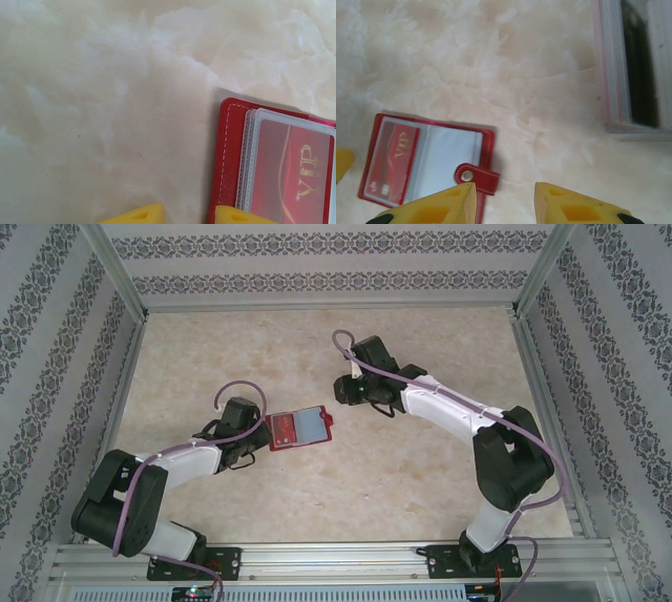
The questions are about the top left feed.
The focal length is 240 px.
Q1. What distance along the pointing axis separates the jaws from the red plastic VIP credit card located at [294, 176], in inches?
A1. 1.2 in

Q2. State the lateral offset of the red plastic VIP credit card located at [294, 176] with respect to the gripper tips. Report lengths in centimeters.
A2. right by 5.4 cm

